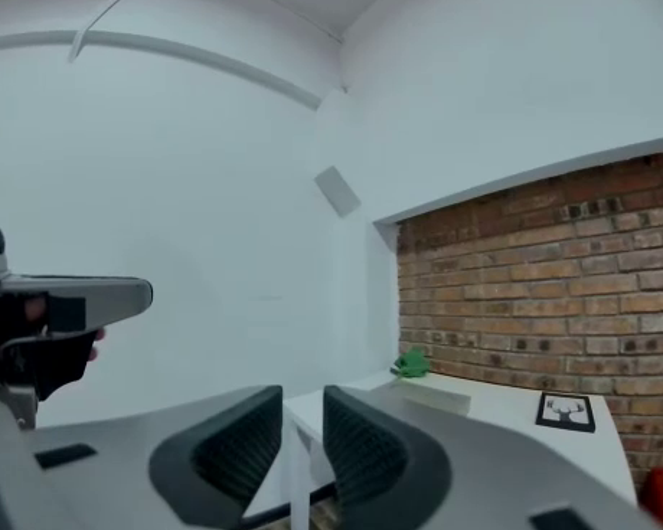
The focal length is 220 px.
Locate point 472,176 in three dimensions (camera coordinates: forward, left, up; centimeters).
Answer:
(66.1, -47.7, 29.9)

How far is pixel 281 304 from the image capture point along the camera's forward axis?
0.802 meters

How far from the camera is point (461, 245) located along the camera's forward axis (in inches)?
32.18

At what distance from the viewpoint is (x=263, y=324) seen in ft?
2.424

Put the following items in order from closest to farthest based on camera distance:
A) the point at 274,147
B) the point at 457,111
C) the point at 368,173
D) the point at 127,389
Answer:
the point at 127,389, the point at 457,111, the point at 274,147, the point at 368,173

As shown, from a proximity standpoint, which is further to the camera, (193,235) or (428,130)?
(428,130)

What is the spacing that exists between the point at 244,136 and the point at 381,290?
0.897m

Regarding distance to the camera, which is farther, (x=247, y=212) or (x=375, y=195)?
(x=375, y=195)

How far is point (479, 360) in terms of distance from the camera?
2.276ft

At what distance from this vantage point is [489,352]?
0.673 metres

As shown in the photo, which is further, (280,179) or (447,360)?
(280,179)

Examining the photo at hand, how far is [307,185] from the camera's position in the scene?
0.984 meters

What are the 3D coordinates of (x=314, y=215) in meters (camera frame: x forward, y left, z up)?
(0.981, 0.073, 0.228)

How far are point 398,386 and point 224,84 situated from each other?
140.5 centimetres

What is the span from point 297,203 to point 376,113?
0.633 meters

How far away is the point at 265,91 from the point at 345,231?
0.832m

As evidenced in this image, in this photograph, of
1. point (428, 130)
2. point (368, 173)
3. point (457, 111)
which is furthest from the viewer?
point (368, 173)

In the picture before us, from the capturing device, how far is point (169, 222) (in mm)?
583

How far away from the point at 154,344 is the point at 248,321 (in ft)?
1.042

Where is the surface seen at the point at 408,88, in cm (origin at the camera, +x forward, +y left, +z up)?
(84.5, -37.4, 80.8)

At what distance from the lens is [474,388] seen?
62.8cm

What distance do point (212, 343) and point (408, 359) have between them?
72.5cm

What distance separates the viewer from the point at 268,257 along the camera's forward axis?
0.801 metres
